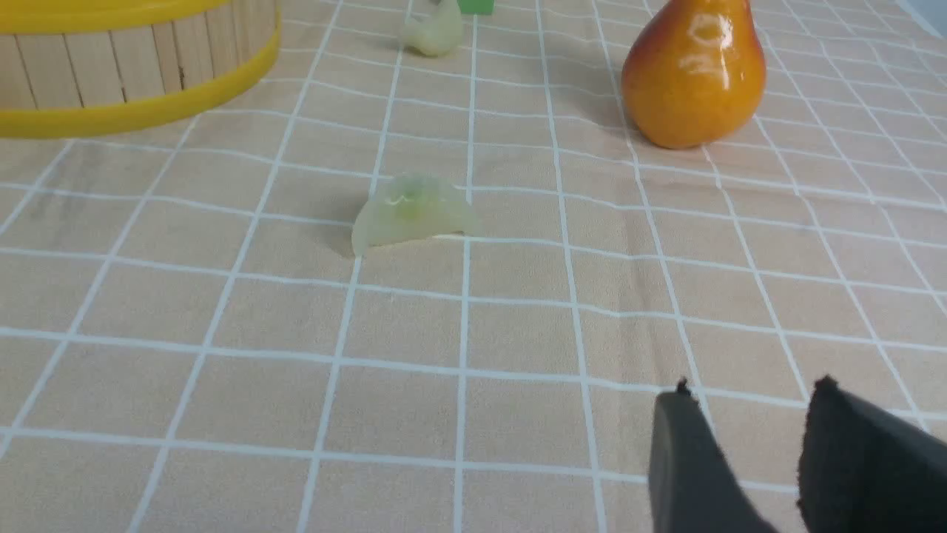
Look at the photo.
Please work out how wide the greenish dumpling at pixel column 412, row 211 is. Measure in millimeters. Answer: 30 millimeters
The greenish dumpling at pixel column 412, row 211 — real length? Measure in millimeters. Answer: 54 millimeters
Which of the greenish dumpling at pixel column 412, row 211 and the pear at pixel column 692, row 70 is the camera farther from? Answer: the pear
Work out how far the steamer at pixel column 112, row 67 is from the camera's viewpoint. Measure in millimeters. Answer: 320 millimeters
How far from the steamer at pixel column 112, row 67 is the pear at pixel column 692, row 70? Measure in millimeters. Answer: 298 millimeters
